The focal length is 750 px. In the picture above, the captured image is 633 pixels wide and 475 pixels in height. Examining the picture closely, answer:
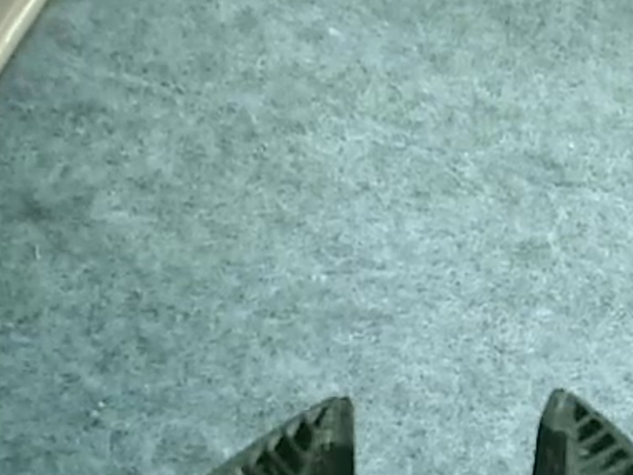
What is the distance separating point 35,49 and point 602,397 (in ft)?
0.646

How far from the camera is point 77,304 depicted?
0.684 feet

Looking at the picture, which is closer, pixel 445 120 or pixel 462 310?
pixel 462 310

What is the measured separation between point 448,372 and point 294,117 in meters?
0.092

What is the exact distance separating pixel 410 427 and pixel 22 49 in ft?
0.517

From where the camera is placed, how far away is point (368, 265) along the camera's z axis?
222 millimetres

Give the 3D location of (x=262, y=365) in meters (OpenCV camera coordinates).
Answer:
(-0.015, 0.035, 0.207)

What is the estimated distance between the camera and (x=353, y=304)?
217 millimetres

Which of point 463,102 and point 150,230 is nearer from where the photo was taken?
point 150,230

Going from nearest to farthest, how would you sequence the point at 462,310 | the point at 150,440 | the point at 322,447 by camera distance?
the point at 322,447 < the point at 150,440 < the point at 462,310

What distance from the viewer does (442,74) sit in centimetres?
25.2

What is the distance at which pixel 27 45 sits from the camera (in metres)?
0.237

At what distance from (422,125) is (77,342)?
0.398ft

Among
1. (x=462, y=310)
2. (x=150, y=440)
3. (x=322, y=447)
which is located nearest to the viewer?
(x=322, y=447)

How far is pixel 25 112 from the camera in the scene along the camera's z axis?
0.229m

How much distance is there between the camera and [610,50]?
26.5 cm

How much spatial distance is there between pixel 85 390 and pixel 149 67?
99 millimetres

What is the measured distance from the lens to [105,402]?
19.9cm

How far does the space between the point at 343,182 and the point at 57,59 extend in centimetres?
9.1

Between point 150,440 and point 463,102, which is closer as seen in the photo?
point 150,440

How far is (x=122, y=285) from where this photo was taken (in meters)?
0.212

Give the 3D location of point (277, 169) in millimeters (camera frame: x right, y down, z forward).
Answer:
(-12, -20, 231)

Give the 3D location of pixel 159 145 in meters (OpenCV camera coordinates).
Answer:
(-0.045, -0.027, 0.229)
